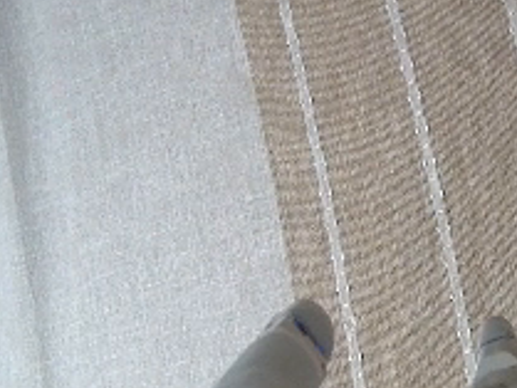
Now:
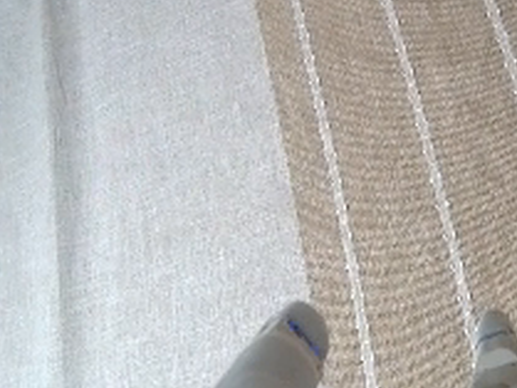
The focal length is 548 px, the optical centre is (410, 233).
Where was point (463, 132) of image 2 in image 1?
[437, 14]
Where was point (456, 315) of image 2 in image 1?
[428, 213]
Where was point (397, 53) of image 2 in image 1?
out of view
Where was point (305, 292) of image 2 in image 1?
[271, 192]
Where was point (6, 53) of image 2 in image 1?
out of view
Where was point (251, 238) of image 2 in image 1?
[211, 135]
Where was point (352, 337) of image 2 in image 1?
[321, 238]
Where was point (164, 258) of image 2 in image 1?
[121, 157]
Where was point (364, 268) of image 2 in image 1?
[333, 165]
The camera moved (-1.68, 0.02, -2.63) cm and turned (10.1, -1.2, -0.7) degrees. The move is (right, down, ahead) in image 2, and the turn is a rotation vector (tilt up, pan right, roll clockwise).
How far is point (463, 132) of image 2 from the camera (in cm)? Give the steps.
In image 1: (437, 14)
Lens distortion: small, but non-square pixels can throw off triangulation
Depth ~ 55.6 cm
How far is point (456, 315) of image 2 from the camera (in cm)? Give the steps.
In image 1: (428, 213)
Lens distortion: small, but non-square pixels can throw off triangulation
Depth ~ 51.7 cm
